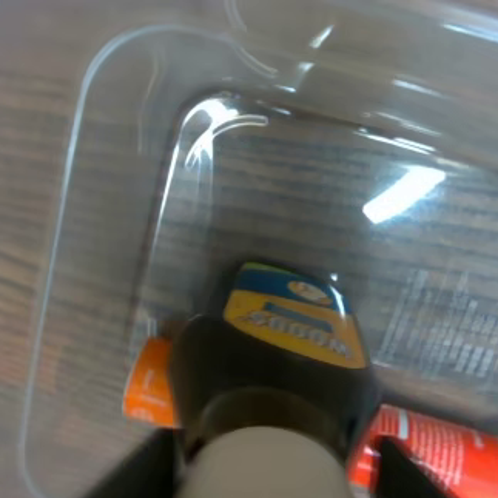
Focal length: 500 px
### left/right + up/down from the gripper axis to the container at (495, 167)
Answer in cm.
7.4 centimeters to the right, 3.3 centimeters up

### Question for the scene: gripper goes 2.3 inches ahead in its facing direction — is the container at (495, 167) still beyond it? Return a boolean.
true

